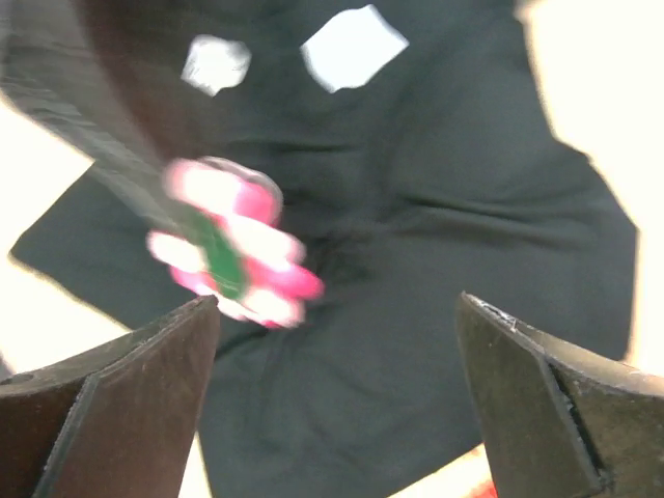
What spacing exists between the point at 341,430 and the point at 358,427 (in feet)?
0.050

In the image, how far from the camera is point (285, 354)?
346 millimetres

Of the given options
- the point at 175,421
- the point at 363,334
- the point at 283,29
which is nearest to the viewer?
the point at 175,421

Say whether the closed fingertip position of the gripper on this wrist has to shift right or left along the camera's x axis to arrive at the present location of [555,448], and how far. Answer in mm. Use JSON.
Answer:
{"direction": "right", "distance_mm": 45}

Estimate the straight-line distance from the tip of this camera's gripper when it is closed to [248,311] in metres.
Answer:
0.038

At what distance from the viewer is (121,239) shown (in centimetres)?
32.7

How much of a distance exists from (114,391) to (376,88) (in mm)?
314

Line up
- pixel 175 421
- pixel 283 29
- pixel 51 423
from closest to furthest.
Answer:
pixel 51 423, pixel 175 421, pixel 283 29

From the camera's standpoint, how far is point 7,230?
31.9 cm

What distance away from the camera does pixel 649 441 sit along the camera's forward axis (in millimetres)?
57

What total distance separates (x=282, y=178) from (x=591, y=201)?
27.8 cm

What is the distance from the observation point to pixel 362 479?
1.241 ft

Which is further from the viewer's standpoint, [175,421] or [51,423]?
[175,421]

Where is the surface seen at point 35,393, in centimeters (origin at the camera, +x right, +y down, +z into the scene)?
(-4.6, 2.1, 6.0)

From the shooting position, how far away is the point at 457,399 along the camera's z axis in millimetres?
382

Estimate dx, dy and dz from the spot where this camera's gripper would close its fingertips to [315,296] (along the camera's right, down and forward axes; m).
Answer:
(-0.018, 0.015, 0.182)

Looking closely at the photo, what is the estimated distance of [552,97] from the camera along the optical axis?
36.4cm

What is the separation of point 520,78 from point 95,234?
382 millimetres

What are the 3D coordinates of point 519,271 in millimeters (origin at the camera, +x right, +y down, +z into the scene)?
(166, 15, 377)

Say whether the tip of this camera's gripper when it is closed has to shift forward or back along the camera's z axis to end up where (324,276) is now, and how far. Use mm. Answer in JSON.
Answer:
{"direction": "forward", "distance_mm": 180}

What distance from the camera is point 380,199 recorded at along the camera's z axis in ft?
1.146

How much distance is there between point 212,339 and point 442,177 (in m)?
0.273

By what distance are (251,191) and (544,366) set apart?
0.103 m

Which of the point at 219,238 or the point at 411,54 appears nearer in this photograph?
the point at 219,238

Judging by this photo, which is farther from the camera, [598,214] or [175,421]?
[598,214]

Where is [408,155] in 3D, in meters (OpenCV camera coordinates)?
(0.058, -0.086, 0.351)

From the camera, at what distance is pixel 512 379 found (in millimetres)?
102
